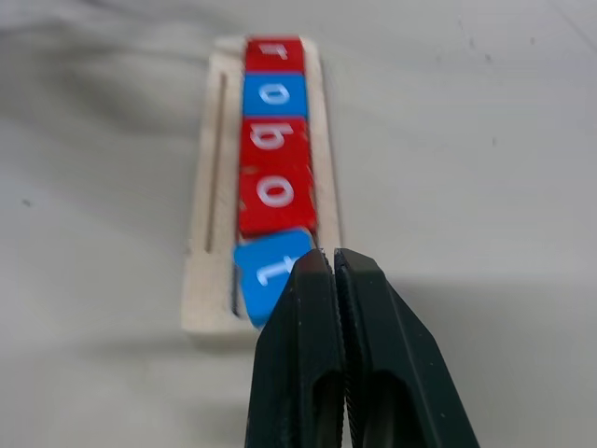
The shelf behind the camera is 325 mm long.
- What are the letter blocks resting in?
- a wooden tray
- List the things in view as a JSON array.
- ["wooden tray", "red letter blocks", "blue letter blocks", "black gripper fingers", "white surface"]
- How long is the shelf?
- 325 mm
- What's the camera depth reading for the wooden tray at 201,280?
- It's about 14.8 cm away.
- distance from camera to the spot at 269,224?
- About 14.4 cm from the camera.
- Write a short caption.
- Gripper over colourful letter blocks
- What's the distance to the spot at 284,302 from the camera position?
- Approximately 7.4 cm.
